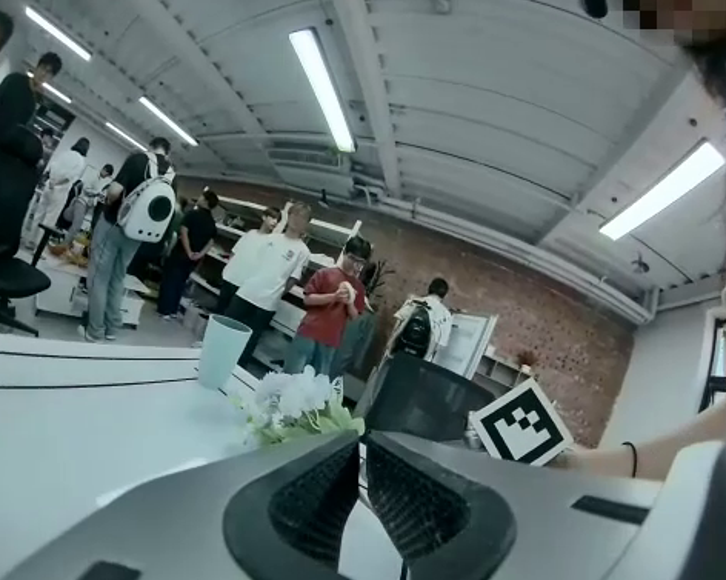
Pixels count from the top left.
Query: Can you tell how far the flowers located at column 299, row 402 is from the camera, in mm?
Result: Around 253 millimetres.
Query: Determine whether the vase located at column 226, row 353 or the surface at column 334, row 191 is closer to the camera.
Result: The vase located at column 226, row 353 is the nearer one.
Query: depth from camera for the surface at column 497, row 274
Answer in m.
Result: I'd say 2.602 metres.
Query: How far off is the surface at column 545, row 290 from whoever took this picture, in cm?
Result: I'd say 241.5 centimetres.
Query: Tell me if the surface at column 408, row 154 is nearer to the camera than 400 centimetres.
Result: yes
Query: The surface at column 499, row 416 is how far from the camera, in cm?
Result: 15.7 centimetres from the camera.
